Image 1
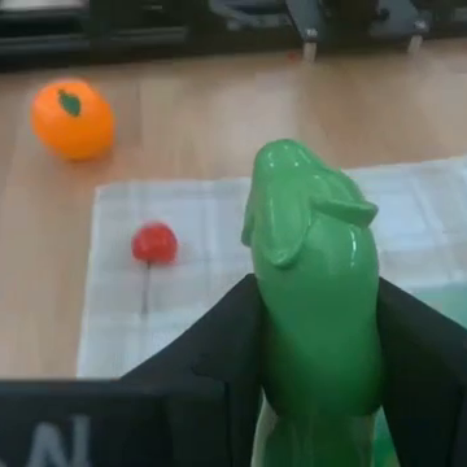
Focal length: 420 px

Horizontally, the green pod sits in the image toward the right.
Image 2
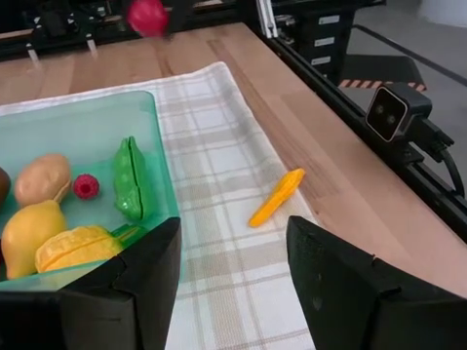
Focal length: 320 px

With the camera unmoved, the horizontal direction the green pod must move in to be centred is right.
